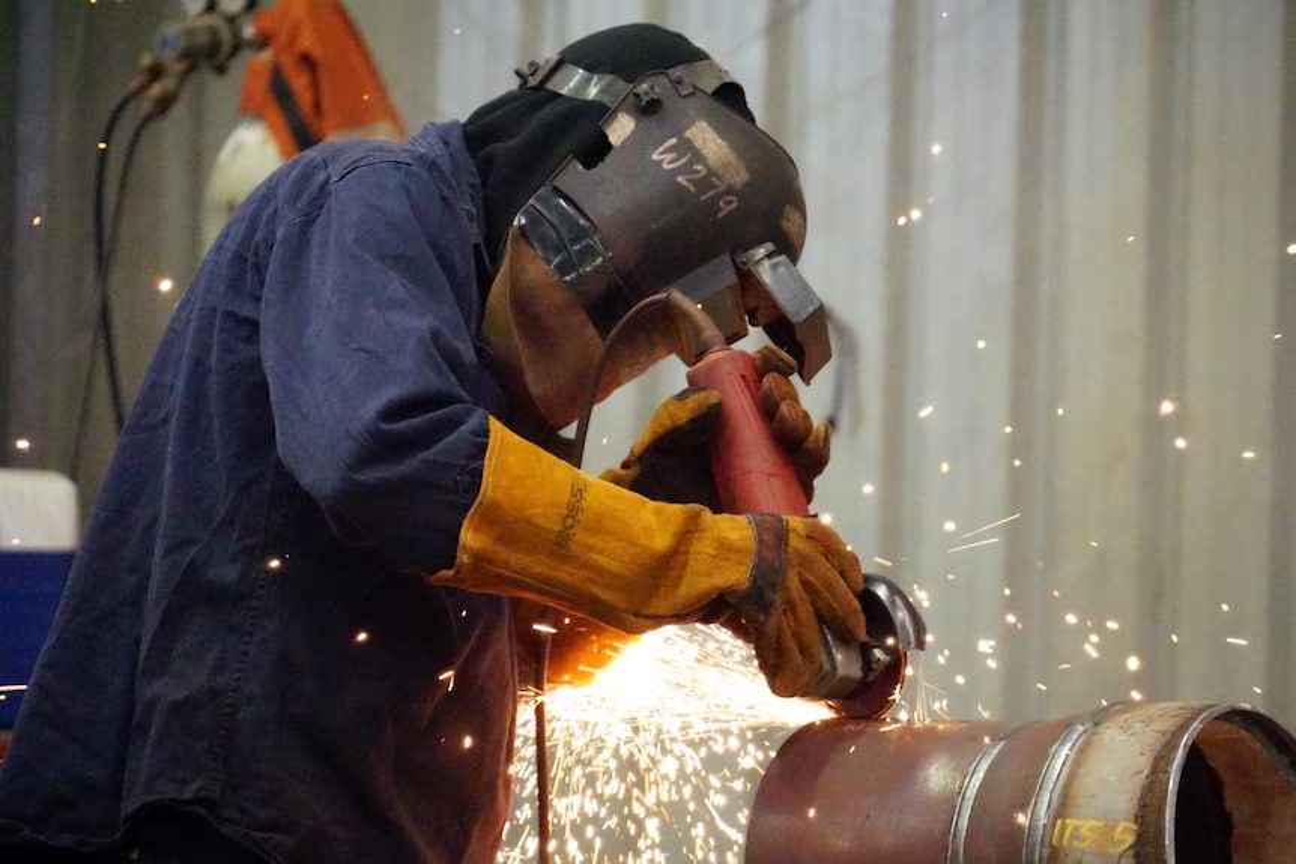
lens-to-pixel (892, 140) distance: 2.4 m
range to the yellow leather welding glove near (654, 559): 1.5 m
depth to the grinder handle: 1.7 m
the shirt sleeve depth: 1.4 m
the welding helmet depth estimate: 1.7 m
